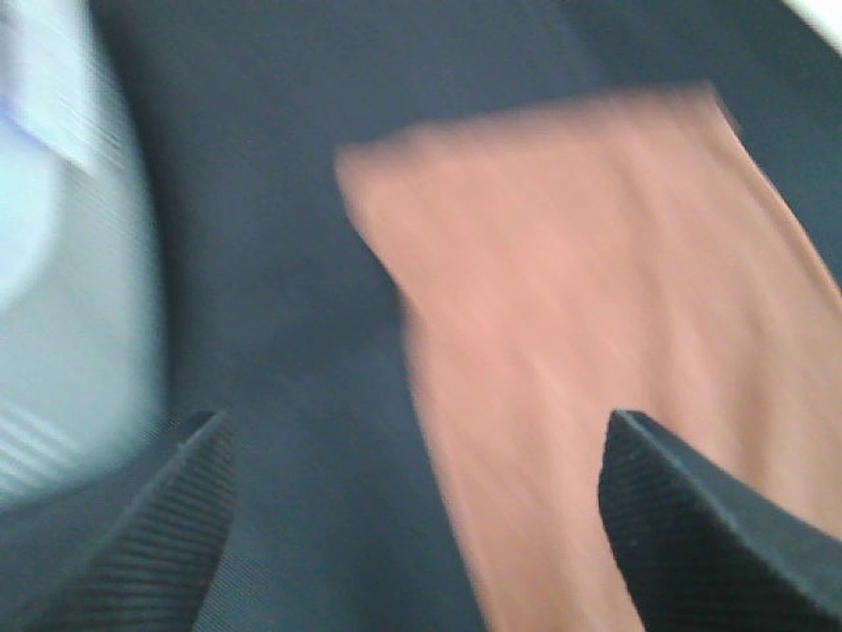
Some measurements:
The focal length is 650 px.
[request] how far r the fingers from the towel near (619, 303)
[reply] 37.6 centimetres
